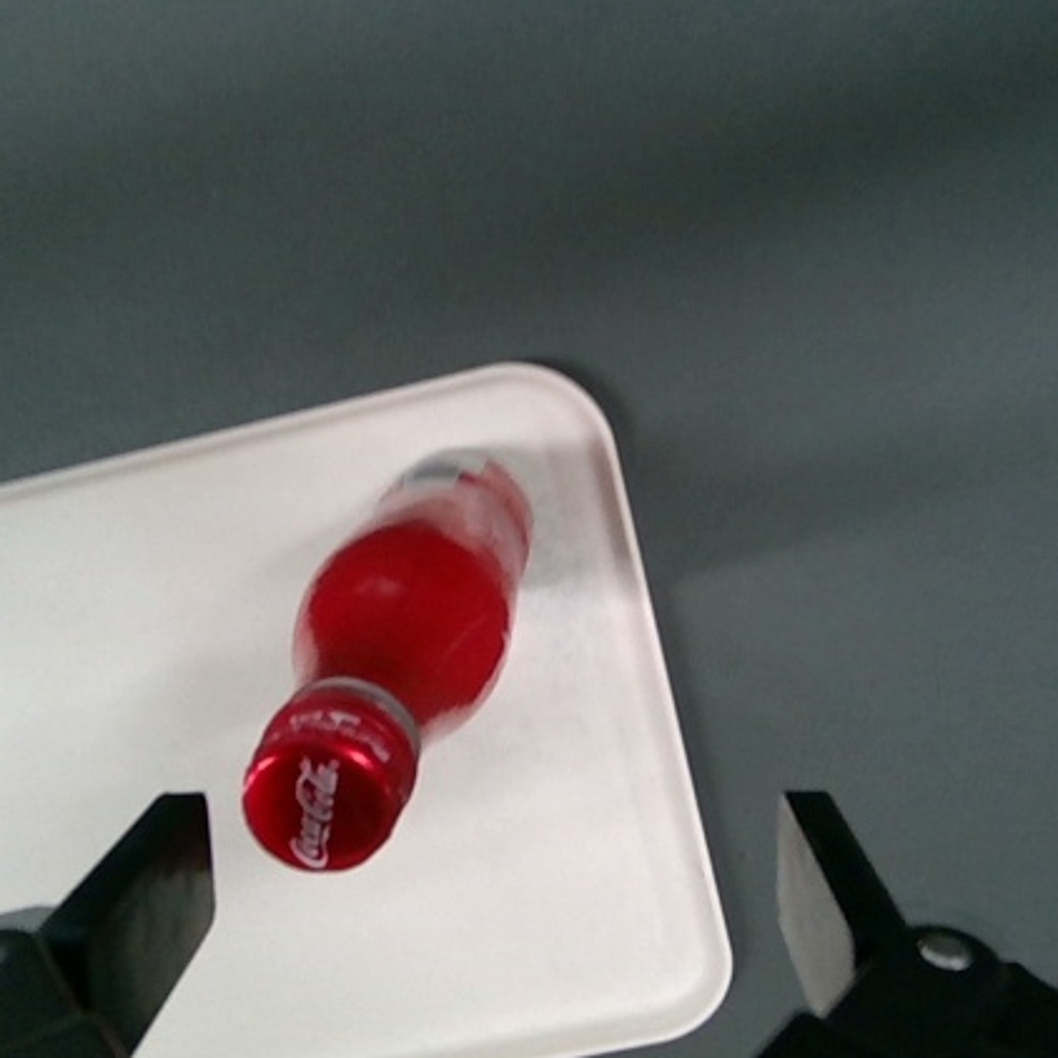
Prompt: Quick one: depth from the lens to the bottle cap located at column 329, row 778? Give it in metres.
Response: I'd estimate 0.174 metres.

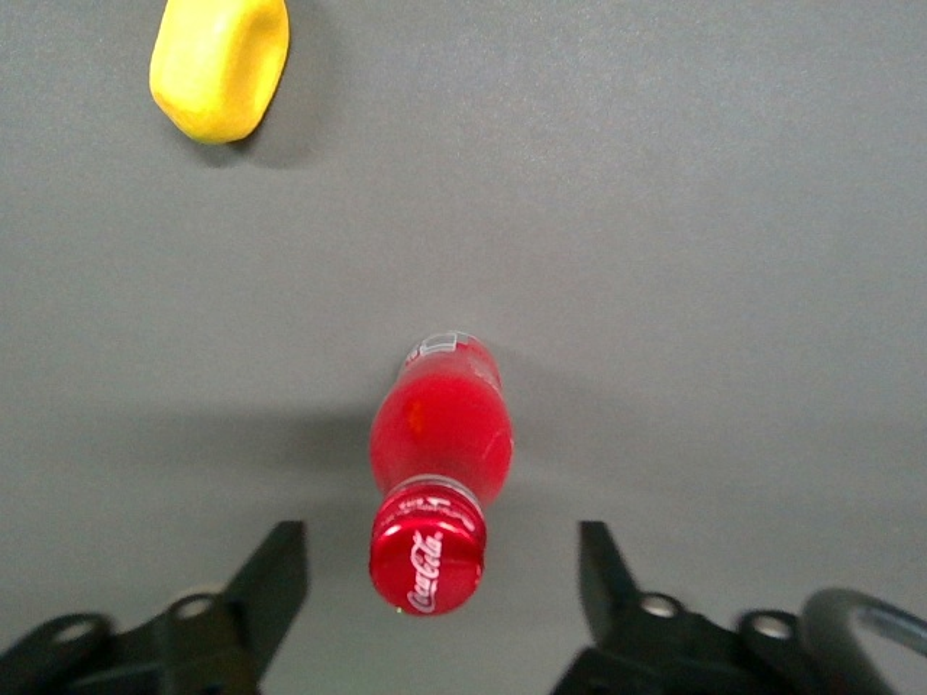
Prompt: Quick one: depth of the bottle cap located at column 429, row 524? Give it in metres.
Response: I'd estimate 0.119 metres.

